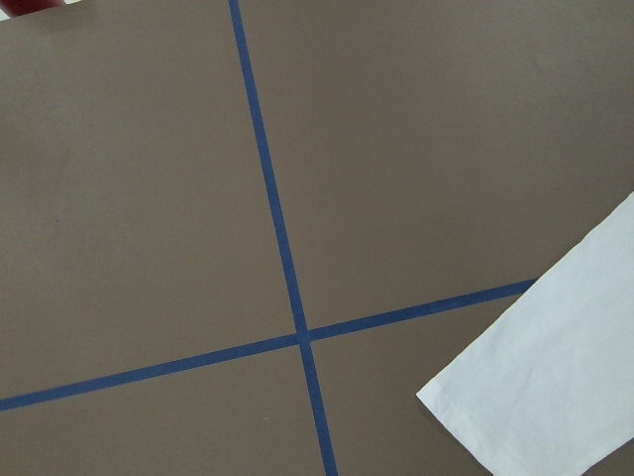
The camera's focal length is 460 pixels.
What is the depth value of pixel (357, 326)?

0.41 meters.

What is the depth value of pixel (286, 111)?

0.45 meters.

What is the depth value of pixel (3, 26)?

0.49 meters.

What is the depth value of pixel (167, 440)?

0.40 meters.

